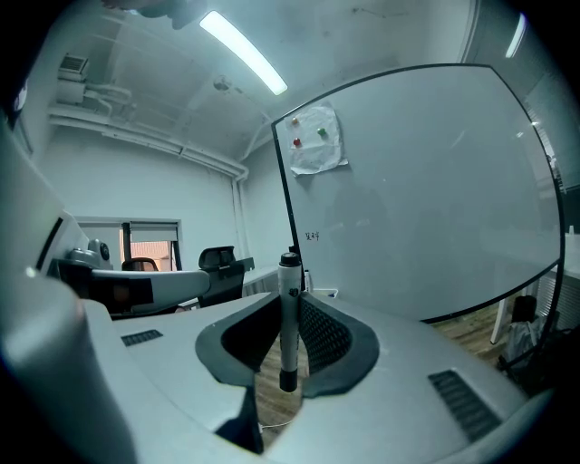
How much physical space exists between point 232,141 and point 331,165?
10.118 feet

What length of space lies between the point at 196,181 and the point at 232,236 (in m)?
1.23

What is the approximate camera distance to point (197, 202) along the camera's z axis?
2.07 meters

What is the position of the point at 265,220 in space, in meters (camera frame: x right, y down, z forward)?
(-0.478, -0.173, 2.687)

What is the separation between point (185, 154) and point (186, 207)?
86.9cm

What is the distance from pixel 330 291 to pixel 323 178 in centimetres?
38.0

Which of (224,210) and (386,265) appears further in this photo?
(224,210)

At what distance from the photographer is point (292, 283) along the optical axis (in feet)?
0.32

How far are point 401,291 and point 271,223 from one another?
243.7cm

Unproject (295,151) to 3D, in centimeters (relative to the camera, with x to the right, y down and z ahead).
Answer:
(2.2, -29.8, 48.5)

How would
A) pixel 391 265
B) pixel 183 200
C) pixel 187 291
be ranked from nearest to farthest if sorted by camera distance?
pixel 187 291 → pixel 391 265 → pixel 183 200

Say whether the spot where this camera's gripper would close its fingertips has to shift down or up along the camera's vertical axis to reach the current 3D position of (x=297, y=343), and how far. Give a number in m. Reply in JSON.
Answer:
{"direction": "down", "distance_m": 0.047}

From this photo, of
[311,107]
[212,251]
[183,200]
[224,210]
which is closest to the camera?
[311,107]

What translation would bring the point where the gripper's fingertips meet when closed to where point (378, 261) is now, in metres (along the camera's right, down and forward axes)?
(0.265, 0.041, 0.248)

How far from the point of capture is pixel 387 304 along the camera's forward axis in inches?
13.17

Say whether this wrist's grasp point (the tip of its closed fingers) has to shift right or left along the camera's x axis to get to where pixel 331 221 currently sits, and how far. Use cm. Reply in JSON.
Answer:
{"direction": "right", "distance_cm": 13.9}

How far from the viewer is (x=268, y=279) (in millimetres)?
2691

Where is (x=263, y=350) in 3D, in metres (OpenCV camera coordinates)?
(-0.019, 0.086, 0.078)

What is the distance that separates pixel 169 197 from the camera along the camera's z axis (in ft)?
5.54

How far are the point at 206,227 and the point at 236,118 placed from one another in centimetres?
210.4

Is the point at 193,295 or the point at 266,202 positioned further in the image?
the point at 266,202

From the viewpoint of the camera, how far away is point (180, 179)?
6.116 feet

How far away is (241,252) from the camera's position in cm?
262.5

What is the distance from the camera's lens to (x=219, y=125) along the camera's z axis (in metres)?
2.08

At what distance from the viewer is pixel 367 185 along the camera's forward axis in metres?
0.37

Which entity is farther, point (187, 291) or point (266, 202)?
point (266, 202)

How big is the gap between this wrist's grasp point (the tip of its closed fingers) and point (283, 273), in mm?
23
